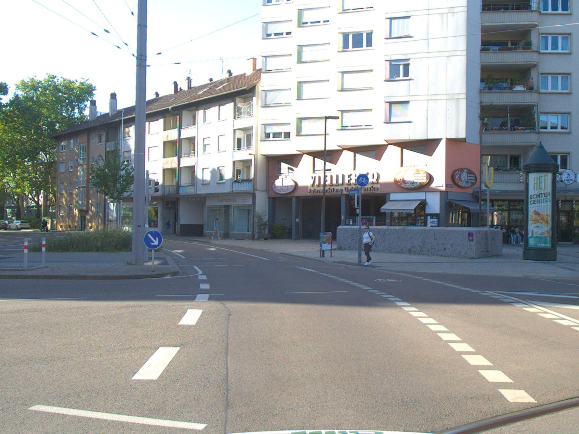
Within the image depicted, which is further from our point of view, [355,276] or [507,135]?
[507,135]

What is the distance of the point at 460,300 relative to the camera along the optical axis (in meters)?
13.0

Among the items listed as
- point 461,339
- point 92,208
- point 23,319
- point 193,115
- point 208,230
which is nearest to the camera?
point 461,339

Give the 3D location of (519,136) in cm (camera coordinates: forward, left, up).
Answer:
(4103, -1634, 544)

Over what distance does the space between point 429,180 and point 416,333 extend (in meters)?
31.7

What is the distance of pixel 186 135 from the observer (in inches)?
2349

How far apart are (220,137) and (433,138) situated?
23.0 m

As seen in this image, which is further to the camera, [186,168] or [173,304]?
[186,168]

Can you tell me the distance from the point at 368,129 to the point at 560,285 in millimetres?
25473

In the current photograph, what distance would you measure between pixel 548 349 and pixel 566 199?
3720cm

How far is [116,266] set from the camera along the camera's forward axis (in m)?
24.3

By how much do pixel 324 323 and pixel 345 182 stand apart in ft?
118

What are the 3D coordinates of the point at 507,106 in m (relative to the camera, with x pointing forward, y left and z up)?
(41.32, -15.58, 7.52)

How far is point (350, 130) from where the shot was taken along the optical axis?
42.9 meters

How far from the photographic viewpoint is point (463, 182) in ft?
130

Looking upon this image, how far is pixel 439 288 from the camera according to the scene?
16554 mm

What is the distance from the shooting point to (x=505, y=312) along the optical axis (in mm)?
11084

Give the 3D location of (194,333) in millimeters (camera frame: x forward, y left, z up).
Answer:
(8395, 1349, -1591)

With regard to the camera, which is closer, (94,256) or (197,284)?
(197,284)

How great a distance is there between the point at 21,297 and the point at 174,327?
6109 millimetres

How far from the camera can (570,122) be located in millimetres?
41947

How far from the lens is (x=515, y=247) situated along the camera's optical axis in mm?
41023

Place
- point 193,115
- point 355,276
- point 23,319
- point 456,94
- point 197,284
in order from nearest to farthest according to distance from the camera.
point 23,319
point 197,284
point 355,276
point 456,94
point 193,115
